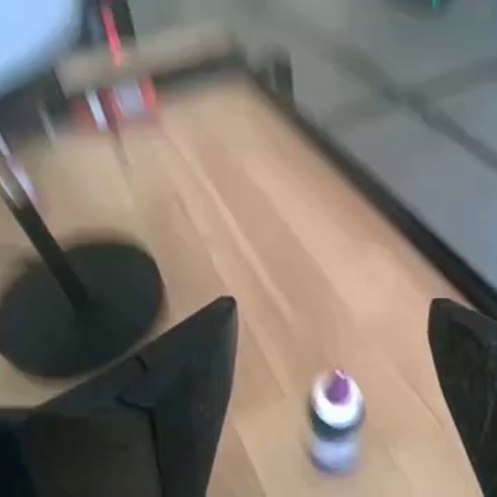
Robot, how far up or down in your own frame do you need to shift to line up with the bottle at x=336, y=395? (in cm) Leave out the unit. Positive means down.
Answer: 11.4
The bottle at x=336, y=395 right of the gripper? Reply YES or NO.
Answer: YES
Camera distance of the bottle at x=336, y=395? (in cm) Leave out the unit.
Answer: 25.7
